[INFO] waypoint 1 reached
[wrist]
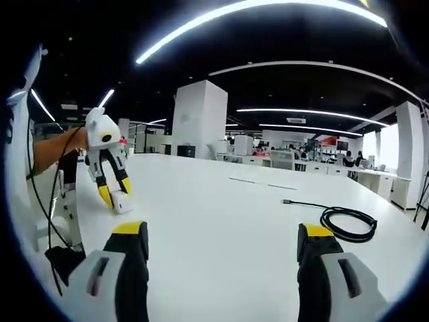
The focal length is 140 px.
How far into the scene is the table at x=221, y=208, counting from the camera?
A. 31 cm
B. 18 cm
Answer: A.
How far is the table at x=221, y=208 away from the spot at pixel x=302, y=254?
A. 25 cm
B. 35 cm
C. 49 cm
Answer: A.
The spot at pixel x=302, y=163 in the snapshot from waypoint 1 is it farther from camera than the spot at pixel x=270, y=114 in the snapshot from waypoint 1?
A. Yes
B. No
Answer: B.
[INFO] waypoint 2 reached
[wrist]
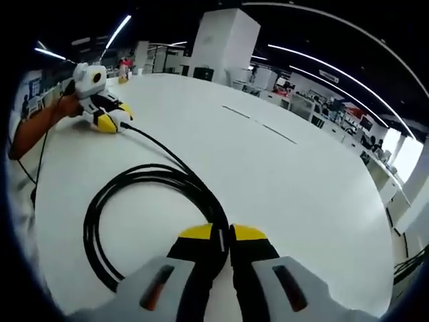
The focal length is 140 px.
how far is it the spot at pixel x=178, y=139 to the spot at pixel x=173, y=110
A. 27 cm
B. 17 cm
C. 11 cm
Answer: B.
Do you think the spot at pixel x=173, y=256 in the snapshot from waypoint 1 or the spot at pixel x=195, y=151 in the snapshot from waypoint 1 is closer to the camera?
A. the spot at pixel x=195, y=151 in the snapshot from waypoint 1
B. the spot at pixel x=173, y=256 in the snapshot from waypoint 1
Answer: B.
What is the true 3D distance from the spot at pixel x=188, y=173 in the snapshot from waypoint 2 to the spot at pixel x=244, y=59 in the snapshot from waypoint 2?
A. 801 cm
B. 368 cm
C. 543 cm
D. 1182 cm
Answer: B.
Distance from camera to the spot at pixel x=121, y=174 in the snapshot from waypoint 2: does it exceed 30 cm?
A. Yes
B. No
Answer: B.
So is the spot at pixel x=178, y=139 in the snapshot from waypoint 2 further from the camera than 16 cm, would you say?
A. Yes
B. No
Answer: A.
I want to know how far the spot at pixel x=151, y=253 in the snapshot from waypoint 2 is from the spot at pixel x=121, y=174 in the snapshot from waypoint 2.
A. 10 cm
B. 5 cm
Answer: A.
